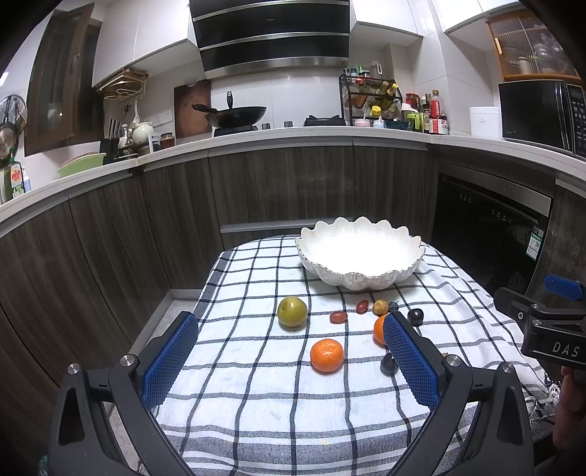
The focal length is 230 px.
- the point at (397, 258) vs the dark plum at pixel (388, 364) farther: the point at (397, 258)
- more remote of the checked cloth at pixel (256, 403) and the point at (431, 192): the point at (431, 192)
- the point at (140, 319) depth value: 82.9 cm
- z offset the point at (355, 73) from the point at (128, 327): 28.2 cm
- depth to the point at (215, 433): 17.9 cm
